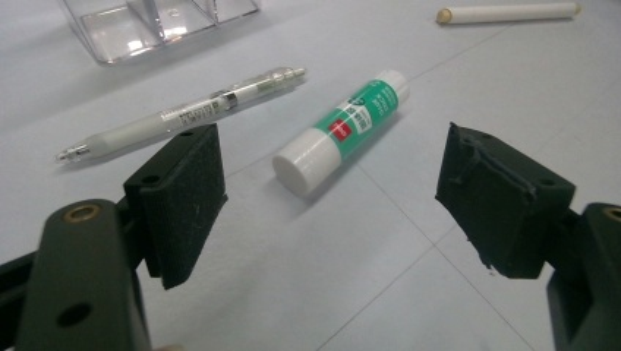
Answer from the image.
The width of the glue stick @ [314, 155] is 0.9 inches.
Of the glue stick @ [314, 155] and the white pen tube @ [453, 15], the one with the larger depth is the white pen tube.
